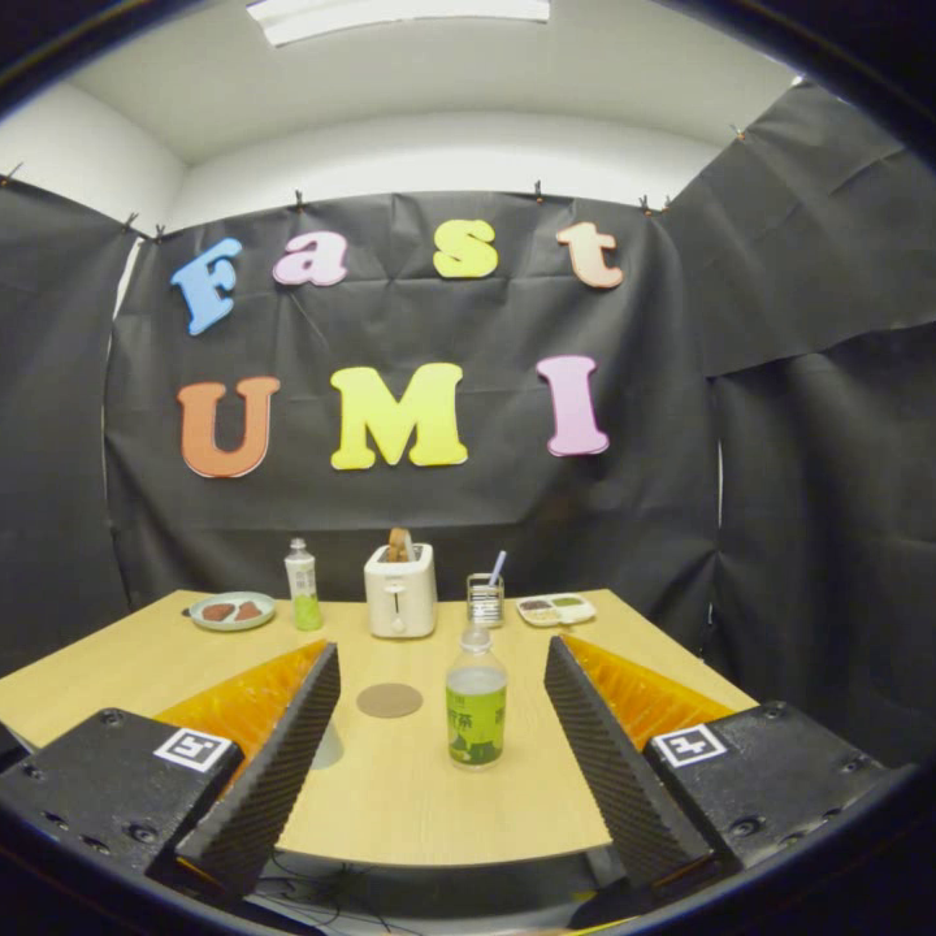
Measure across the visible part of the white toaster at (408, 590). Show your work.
True size ≈ 12.8 cm
Edges: (365, 594), (434, 589)
Size in pixels = sqrt((434 - 365)^2 + (594 - 589)^2) = 69 px
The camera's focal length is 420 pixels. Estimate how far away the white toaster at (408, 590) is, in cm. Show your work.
Depth = focal length * true size / size in pixels = 420 * 12.8 / 69 = 77.9 cm
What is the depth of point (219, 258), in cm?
103.3
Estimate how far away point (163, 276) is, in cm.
102.6
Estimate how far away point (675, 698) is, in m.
0.088
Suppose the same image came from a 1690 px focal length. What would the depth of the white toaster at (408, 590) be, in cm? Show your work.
Depth = focal length * true size / size in pixels = 1690 * 12.8 / 69 = 313.5 cm
